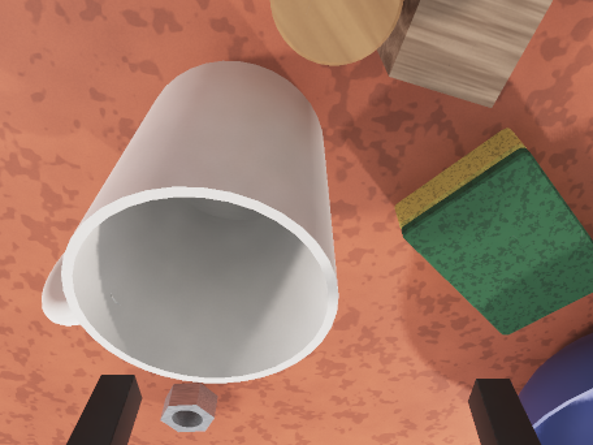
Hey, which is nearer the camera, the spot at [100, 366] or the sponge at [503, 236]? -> the sponge at [503, 236]
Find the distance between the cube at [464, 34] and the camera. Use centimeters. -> Maybe 15.1 centimeters.
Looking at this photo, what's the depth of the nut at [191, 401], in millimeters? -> Approximately 311 millimeters.
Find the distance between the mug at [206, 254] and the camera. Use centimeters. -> Around 21.2 centimeters.
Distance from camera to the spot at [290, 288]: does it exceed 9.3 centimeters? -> Yes
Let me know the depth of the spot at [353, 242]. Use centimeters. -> The spot at [353, 242] sits about 25.1 centimeters away.
